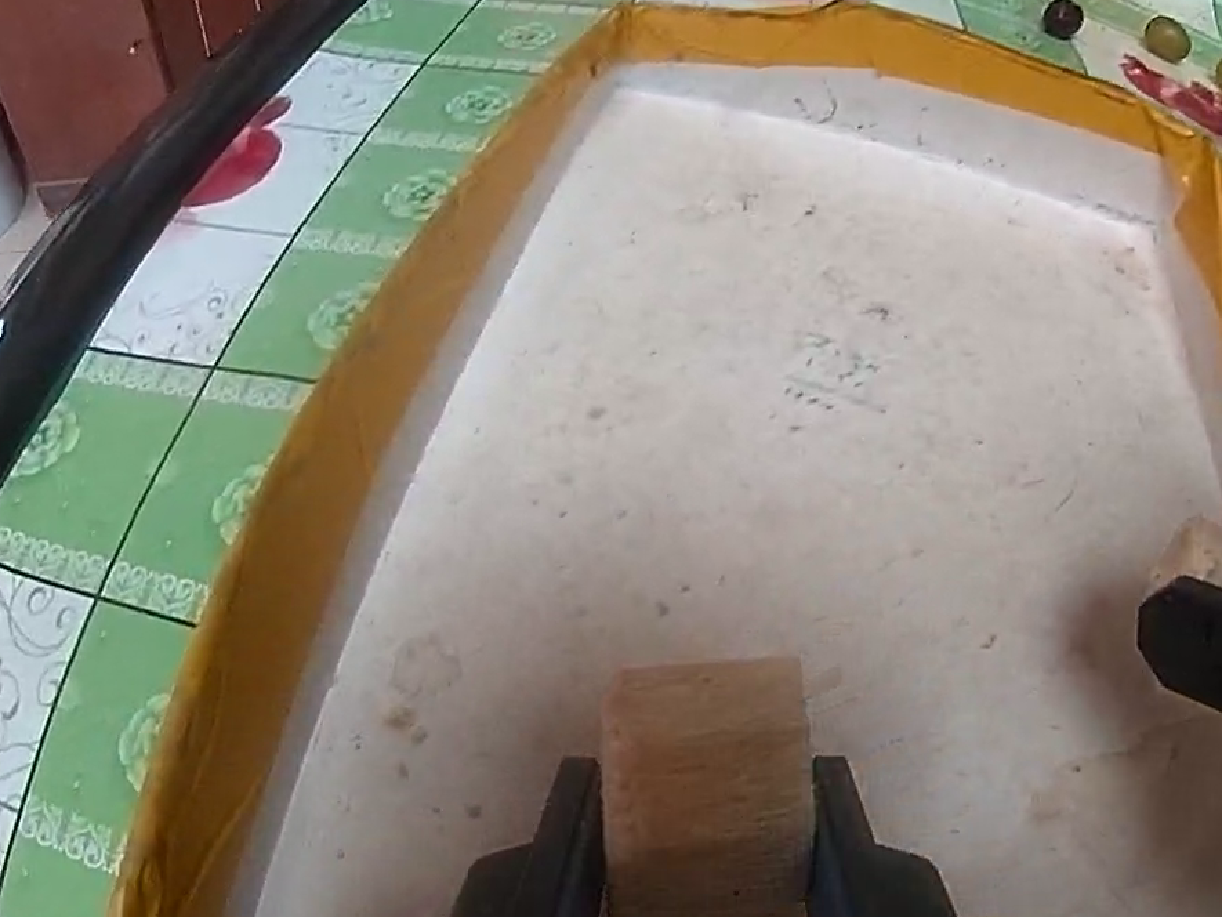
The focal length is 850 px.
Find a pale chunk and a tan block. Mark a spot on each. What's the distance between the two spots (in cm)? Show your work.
Pale chunk: at (1203, 555), depth: about 11.8 cm
Tan block: at (706, 787), depth: about 10.1 cm
Gap across the image: about 8.4 cm
Depth gap = 11.8 - 10.1 = 1.7 cm
Straight-line distance = sqrt(gap across the image^2 + depth gap^2) = sqrt(8.4^2 + 1.7^2) = 8.6 cm
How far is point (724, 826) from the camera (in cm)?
9.9
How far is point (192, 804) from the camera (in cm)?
9.4
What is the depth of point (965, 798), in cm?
13.9
